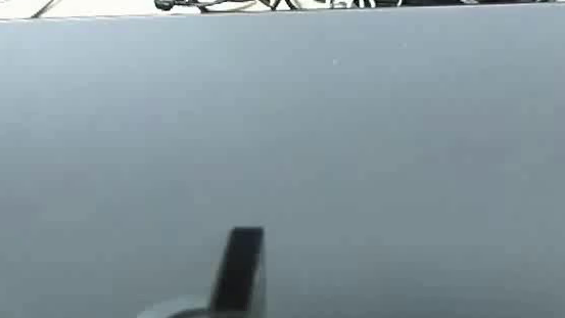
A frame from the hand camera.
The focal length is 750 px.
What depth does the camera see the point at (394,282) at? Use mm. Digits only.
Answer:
440
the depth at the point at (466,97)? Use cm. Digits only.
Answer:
42.7
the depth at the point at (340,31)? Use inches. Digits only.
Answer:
17.3
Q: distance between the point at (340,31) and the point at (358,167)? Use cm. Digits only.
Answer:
8.0
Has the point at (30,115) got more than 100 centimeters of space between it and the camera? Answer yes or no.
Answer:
no
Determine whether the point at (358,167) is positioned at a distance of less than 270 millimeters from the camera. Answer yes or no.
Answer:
no
